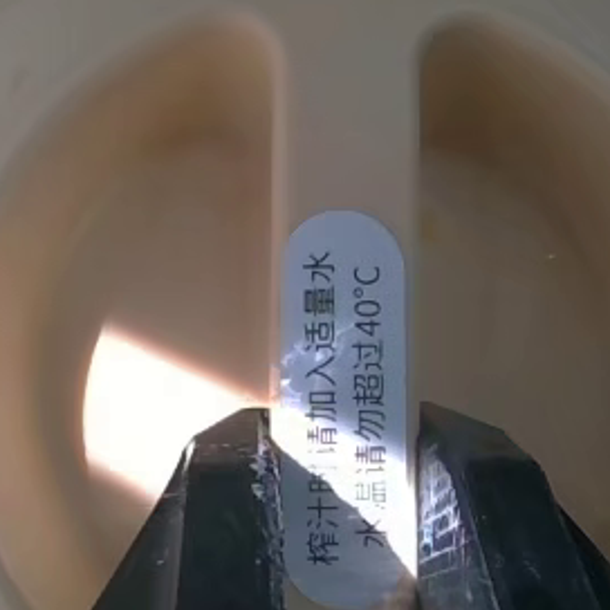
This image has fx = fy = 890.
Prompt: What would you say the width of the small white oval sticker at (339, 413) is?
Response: 1.3 cm.

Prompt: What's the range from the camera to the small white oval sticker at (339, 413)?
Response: 9.1 cm.

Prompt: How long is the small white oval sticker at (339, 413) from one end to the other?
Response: 4.2 cm.

